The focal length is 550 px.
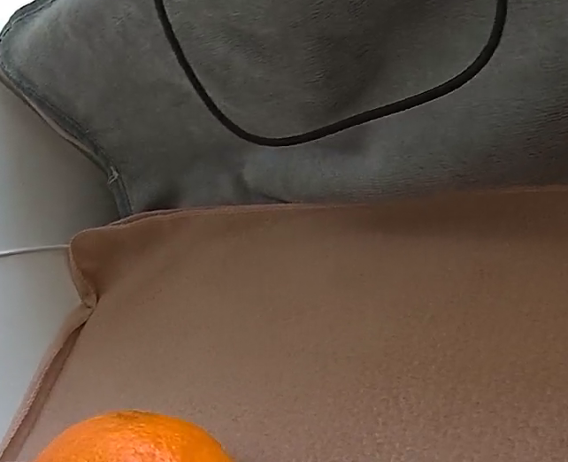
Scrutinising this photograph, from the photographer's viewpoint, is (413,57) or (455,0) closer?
(455,0)

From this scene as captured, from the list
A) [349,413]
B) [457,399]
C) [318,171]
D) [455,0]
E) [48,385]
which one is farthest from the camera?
[48,385]

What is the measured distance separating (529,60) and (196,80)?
0.174 m

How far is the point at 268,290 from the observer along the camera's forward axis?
0.333m

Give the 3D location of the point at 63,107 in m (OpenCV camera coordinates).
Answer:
(-0.159, -0.099, 0.383)

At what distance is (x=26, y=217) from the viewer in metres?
0.401

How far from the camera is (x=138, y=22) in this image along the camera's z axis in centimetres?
28.6

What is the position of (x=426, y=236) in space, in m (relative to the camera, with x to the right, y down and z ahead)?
(0.078, 0.001, 0.290)

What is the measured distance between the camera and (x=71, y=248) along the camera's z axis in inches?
16.63

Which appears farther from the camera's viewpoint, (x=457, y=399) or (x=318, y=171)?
(x=318, y=171)

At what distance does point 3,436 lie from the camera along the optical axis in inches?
14.52

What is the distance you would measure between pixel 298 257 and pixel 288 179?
0.049m

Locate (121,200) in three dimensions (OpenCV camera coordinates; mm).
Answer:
(-130, -27, 430)

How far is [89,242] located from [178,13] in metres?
0.230

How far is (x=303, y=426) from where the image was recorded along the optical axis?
256 mm

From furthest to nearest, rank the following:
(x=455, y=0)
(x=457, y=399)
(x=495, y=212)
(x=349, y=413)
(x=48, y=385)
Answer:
(x=48, y=385) > (x=495, y=212) > (x=349, y=413) > (x=457, y=399) > (x=455, y=0)

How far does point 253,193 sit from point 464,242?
15.6cm

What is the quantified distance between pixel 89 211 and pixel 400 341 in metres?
0.296

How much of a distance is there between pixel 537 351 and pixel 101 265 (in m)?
0.337

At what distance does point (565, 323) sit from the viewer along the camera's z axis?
0.713 ft

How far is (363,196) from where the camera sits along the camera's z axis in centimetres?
30.8

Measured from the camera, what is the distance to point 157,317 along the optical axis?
1.235 feet

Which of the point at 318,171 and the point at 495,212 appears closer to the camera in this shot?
the point at 495,212
